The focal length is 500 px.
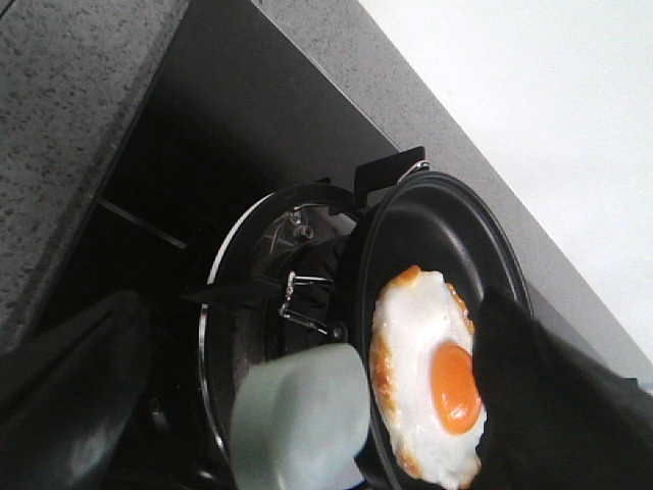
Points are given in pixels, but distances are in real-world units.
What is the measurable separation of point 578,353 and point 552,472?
1.9 centimetres

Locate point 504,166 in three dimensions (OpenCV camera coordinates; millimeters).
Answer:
(193, -60, 547)

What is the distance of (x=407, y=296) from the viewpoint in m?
0.232

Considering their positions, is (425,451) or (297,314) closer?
(297,314)

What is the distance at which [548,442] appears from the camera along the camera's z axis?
0.080 meters

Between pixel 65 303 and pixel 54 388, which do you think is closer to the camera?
pixel 54 388

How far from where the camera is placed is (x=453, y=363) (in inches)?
9.57

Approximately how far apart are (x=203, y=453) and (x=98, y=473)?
145 millimetres

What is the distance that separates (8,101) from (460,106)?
38.8 centimetres

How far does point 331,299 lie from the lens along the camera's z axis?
0.658 ft

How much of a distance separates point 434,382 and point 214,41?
0.210m

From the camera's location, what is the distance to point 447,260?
0.289 m

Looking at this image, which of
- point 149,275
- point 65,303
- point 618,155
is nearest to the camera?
point 65,303

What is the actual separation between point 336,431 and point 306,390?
0.017 m

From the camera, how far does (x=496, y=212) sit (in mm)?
536

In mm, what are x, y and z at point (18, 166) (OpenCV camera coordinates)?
(-115, -21, 189)

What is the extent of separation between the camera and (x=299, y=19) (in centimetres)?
34.3

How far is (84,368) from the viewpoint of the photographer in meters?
0.078

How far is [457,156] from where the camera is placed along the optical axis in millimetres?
496

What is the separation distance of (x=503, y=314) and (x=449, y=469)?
171 mm

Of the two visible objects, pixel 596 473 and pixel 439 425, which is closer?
pixel 596 473

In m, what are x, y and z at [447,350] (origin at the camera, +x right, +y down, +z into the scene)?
(0.058, 0.062, 0.244)

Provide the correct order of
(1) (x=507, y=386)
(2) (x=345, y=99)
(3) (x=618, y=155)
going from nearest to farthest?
(1) (x=507, y=386)
(2) (x=345, y=99)
(3) (x=618, y=155)
